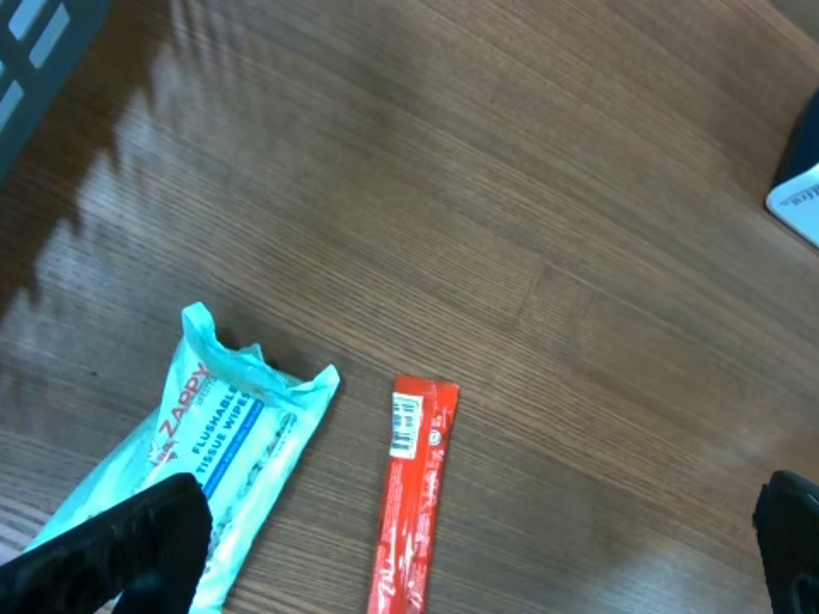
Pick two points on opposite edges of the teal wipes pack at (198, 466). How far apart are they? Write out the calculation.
Actual size ≈ 6.7 cm
Edges: (134, 432), (272, 506)
Size in pixels = sqrt((272 - 134)^2 + (506 - 432)^2) = 157 px
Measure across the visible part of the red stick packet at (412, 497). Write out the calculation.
Actual size ≈ 2.7 cm
Edges: (385, 494), (437, 500)
Size in pixels = sqrt((437 - 385)^2 + (500 - 494)^2) = 52 px
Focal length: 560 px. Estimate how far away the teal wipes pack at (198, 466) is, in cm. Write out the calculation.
Depth = focal length * actual size / size in pixels = 560 * 6.7 / 157 = 23.9 cm
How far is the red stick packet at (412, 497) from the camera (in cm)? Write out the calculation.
Depth = focal length * actual size / size in pixels = 560 * 2.7 / 52 = 29.1 cm
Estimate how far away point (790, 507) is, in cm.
8.5
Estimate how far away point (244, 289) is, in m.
0.280
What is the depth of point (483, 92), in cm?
33.6
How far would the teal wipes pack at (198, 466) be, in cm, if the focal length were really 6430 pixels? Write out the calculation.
Depth = focal length * actual size / size in pixels = 6430 * 6.7 / 157 = 274.4 cm
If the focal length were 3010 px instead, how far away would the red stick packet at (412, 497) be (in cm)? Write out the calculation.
Depth = focal length * actual size / size in pixels = 3010 * 2.7 / 52 = 156.3 cm
